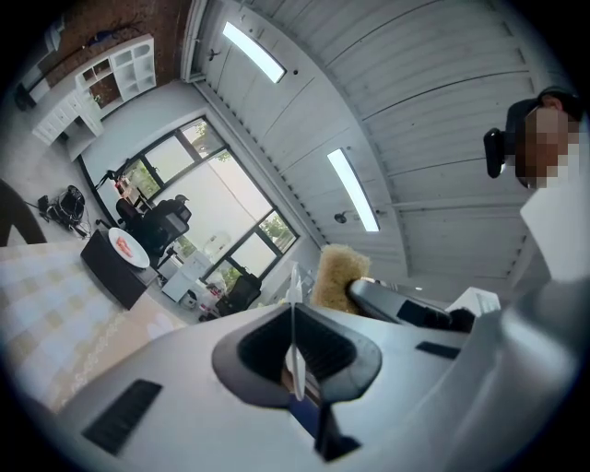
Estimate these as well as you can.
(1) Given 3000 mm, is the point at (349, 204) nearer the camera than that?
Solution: yes
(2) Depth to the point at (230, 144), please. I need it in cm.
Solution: The camera is 239.5 cm from the point at (230, 144).
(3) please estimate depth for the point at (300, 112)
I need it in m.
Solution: 1.500 m.
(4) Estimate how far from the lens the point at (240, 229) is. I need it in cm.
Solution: I'd say 265.8 cm.
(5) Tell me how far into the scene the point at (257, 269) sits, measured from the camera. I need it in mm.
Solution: 2821 mm.
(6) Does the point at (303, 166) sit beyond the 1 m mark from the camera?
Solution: yes
